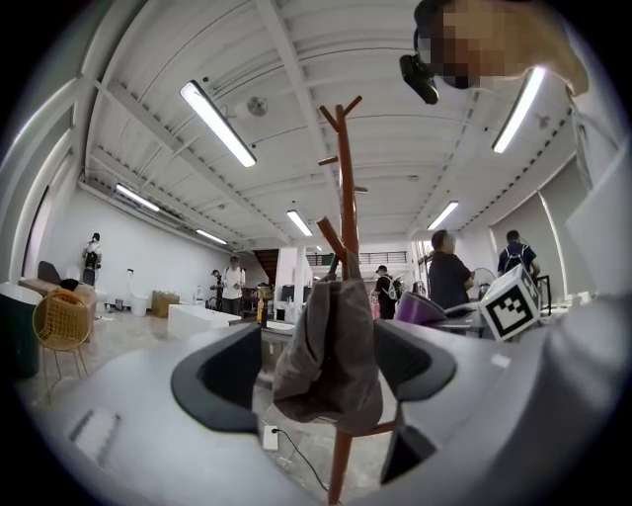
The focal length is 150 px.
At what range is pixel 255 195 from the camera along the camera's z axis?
268.2 centimetres

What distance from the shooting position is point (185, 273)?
3.71 m

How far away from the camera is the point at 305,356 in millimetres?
147

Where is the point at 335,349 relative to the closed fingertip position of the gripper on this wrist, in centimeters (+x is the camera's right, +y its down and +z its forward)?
(1.2, 6.6, 5.2)

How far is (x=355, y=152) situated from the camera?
1.76 m

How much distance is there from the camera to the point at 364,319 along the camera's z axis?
0.556ft

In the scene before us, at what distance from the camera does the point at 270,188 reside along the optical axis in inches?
98.33

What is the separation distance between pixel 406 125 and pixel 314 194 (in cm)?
181.4

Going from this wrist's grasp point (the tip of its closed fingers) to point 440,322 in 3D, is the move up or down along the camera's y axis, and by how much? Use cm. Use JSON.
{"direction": "down", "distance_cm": 7.1}

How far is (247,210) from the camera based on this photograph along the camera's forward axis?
2933 mm

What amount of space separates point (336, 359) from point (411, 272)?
530.3 centimetres

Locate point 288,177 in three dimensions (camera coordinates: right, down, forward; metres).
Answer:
(-0.488, -1.206, 2.250)

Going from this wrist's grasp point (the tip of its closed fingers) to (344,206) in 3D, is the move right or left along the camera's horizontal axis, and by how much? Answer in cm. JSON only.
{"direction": "right", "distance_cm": 4.3}

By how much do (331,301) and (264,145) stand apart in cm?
219.9

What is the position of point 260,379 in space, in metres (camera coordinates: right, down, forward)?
(-0.666, 1.452, 1.317)

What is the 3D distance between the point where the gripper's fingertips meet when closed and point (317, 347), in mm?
74

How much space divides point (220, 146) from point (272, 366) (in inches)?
108.79

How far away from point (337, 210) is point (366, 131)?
1.61m

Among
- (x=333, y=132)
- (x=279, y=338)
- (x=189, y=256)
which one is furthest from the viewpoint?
(x=189, y=256)

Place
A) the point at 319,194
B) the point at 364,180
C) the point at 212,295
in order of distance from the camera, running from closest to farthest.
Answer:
the point at 364,180, the point at 319,194, the point at 212,295

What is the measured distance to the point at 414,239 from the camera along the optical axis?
12.602 feet

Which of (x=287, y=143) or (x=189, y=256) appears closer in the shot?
(x=287, y=143)

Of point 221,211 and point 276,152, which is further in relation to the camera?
point 221,211

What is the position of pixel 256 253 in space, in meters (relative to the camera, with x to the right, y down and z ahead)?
(-2.158, 0.072, 4.902)

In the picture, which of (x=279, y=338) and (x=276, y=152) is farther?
(x=276, y=152)

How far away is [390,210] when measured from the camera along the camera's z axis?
3024 millimetres

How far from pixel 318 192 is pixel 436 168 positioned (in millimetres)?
2028
